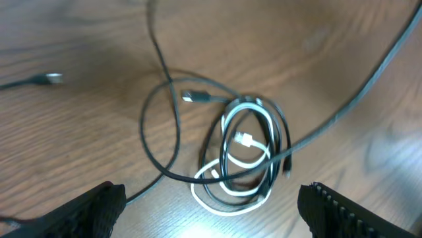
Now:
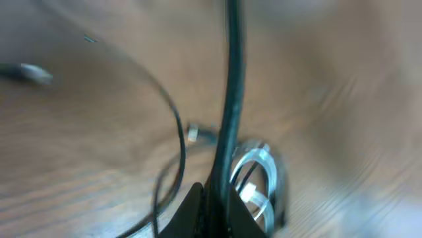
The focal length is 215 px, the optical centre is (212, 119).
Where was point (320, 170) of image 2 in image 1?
[325, 114]
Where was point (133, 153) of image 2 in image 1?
[138, 123]
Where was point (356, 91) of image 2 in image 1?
[366, 26]
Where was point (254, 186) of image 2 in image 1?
[250, 136]
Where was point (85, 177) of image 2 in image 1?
[105, 145]
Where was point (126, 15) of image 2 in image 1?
[111, 13]
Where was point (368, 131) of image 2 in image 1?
[386, 66]
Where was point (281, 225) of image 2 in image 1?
[285, 169]
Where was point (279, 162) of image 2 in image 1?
[277, 112]
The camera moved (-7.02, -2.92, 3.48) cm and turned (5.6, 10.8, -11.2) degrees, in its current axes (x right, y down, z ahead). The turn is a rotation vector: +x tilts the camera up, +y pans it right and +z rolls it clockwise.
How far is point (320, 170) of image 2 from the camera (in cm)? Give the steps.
In image 1: (325, 114)
Lens distortion: small
Without the rotation = (325, 114) rotated by (-5.6, -10.8, 11.2) degrees = (275, 151)
Disparity in x = 275 - 320 = -45 px
Pixels from centre = 275 - 212 = 63 px
Depth = (focal length * move right - pixels from centre * move ahead) / disparity = (215 * (-7.02) - 63 * 3.48) / (-45) = (-1509.3 - 219.24) / (-45) = -1728.54 / (-45) = 38.4 cm
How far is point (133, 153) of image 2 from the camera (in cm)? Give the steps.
In image 1: (138, 123)
Lens distortion: small
Without the rotation = (138, 123) rotated by (-5.6, -10.8, 11.2) degrees = (87, 125)
Disparity in x = 87 - 133 = -46 px
Pixels from centre = 87 - 212 = -125 px
Depth = (focal length * move right - pixels from centre * move ahead) / disparity = (215 * (-7.02) - (-125) * 3.48) / (-46) = (-1509.3 - (-435)) / (-46) = -1074.3 / (-46) = 23.4 cm
